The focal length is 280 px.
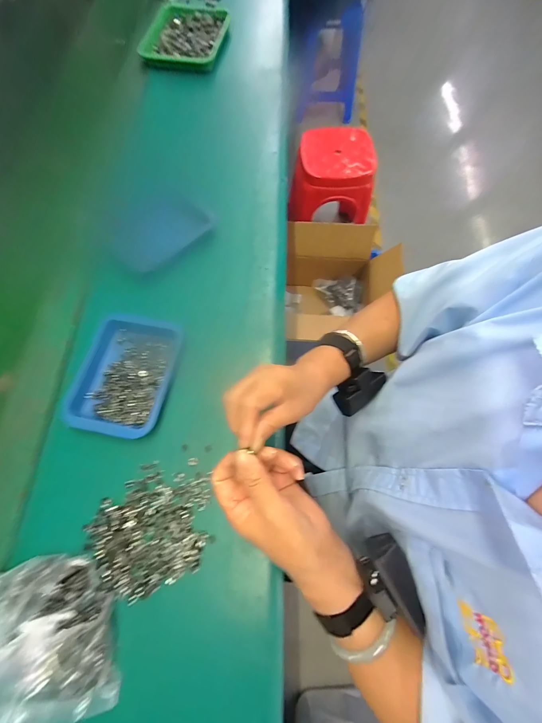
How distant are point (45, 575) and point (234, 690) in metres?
0.669

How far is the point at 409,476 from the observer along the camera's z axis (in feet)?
0.871

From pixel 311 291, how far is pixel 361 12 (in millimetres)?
1462

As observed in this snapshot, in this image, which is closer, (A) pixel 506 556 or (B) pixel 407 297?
(A) pixel 506 556

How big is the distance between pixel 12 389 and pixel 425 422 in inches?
20.62

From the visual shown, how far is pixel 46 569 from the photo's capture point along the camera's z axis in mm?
296

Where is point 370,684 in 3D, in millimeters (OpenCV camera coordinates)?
(86, 277, 243)

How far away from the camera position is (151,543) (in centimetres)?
31.4

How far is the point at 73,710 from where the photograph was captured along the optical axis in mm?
250

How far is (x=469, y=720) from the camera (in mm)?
192

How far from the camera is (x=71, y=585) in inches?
11.53

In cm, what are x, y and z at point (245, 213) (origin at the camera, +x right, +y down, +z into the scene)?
(-4.9, -28.1, 53.7)

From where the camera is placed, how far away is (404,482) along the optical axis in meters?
0.268

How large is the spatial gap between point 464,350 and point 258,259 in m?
0.332

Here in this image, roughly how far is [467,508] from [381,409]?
0.133 m

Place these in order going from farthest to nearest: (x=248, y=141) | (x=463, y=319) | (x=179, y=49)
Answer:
1. (x=179, y=49)
2. (x=248, y=141)
3. (x=463, y=319)

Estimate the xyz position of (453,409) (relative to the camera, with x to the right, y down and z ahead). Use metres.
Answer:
(0.155, 0.041, 0.242)

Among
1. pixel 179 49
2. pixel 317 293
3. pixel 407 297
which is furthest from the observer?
pixel 317 293

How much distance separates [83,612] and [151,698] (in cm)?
53.2

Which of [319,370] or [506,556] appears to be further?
[319,370]

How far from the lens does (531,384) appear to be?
0.187 meters

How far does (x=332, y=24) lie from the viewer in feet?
4.559

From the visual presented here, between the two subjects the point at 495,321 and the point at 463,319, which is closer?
the point at 495,321
